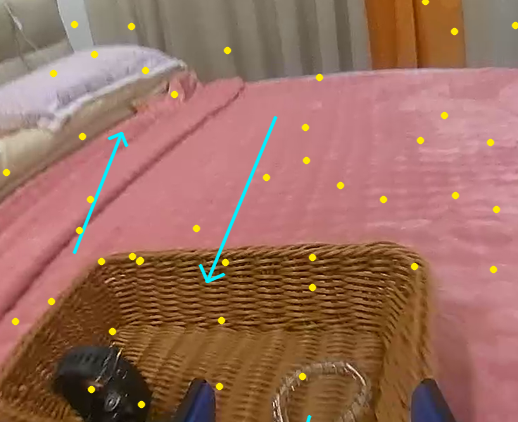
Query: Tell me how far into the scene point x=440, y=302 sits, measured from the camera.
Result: roughly 30.8 cm
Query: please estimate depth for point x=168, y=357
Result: roughly 30.8 cm
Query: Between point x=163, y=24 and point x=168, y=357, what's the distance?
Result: roughly 201.0 cm
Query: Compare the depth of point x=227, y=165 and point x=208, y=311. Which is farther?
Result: point x=227, y=165
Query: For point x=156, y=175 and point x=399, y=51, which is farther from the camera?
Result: point x=399, y=51
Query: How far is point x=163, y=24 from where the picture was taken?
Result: roughly 198.2 cm
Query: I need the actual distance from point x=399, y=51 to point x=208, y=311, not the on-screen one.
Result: roughly 171.7 cm
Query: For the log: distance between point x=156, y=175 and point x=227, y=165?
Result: roughly 13.0 cm
